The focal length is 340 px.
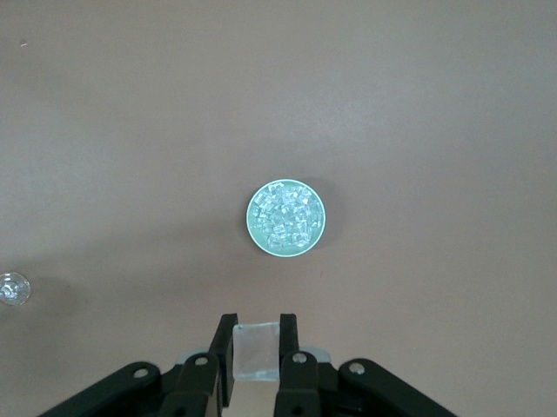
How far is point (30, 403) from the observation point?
2.275 feet

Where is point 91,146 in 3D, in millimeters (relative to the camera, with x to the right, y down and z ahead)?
(-346, -117, 613)

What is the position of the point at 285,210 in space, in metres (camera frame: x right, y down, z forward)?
(0.008, 0.001, 0.588)

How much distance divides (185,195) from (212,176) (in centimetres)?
6.1

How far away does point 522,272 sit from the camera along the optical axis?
0.63 metres

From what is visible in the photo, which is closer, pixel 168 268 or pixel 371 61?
pixel 371 61

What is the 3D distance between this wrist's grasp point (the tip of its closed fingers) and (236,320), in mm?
12

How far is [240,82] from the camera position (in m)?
0.59

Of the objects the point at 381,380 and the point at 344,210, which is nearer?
the point at 381,380

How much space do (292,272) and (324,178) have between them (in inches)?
7.34

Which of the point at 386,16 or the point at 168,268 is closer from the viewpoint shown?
the point at 386,16

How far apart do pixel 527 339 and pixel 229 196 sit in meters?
0.64

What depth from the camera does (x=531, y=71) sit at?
1.898ft

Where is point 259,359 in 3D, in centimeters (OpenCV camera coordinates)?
(-0.9, 6.4, 14.4)

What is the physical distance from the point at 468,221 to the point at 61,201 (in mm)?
762

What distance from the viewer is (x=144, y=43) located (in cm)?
58.5

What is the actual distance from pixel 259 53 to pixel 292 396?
0.59m

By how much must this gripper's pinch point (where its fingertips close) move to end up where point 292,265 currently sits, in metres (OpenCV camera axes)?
(0.034, 0.045, 0.474)

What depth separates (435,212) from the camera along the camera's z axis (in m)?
0.62

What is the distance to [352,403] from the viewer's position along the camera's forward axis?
10.4cm

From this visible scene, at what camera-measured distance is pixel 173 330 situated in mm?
663

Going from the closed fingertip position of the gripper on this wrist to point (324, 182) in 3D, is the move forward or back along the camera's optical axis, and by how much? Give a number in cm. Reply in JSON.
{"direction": "forward", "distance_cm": 45.1}

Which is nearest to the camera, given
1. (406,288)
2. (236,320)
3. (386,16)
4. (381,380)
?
(381,380)

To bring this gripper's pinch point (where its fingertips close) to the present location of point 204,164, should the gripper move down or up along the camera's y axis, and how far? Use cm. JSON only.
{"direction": "up", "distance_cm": 14.2}

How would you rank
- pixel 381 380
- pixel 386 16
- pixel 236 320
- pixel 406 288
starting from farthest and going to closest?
1. pixel 406 288
2. pixel 386 16
3. pixel 236 320
4. pixel 381 380

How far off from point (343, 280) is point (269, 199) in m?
0.21

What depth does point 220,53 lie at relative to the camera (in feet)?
1.92
